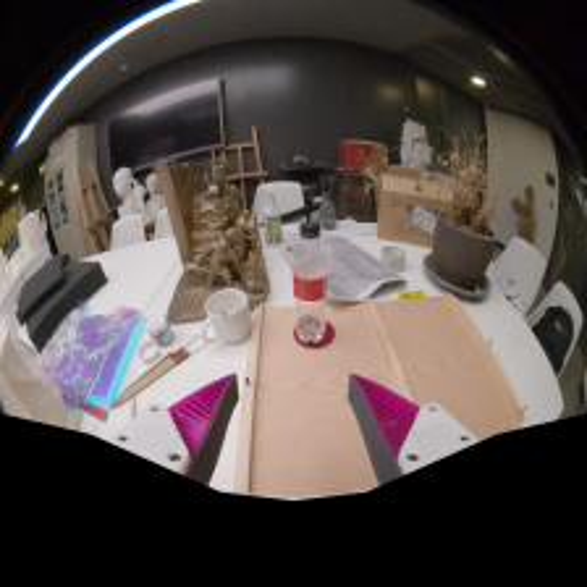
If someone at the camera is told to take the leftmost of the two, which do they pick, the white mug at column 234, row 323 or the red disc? the white mug
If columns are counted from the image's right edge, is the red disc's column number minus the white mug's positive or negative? negative
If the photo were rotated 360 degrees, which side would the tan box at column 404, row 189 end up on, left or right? right
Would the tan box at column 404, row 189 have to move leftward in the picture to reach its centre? yes
